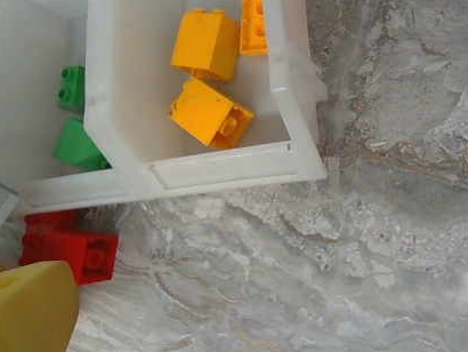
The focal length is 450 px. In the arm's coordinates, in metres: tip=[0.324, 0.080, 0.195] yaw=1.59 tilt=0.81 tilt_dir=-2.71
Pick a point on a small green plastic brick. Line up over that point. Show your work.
Small green plastic brick: pixel (77, 150)
Spot straight below the gripper: (415, 253)
Gap right in the picture ≈ -0.231 m
Gap up in the picture ≈ 0.073 m
Picture right, in the arm's axes = (cos(yaw), sin(yaw)) = (cos(1.59), sin(1.59)) = (-0.019, 1.000)
Picture up, in the arm's axes = (-sin(yaw), cos(yaw)) = (-1.000, -0.019)
Move = gap right × picture right + gap up × picture up = -0.231 × (-0.019, 1.000) + 0.073 × (-1.000, -0.019) = (-0.069, -0.232) m
Goal = tip + move = (0.324, 0.080) + (-0.069, -0.232) = (0.255, -0.152) m
Length of the move = √((-0.069)² + (-0.232)²) = 0.242 m
Lined up to begin with (within 0.02 m)? 0.242 ≥ 0.02, so no
